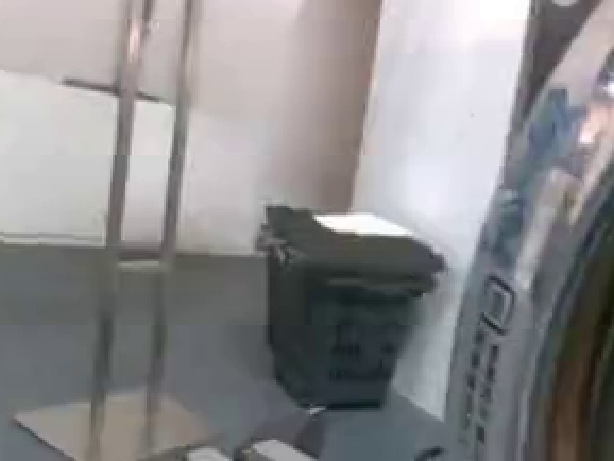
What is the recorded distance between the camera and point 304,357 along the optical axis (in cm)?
172.5

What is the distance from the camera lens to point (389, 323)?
173.0cm

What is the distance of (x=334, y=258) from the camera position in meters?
1.69

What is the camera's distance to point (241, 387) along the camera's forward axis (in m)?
1.89

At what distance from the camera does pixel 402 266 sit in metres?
1.68

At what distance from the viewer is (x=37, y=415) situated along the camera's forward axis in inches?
61.98

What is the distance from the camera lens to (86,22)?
1.29 meters

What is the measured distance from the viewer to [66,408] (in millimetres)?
1624
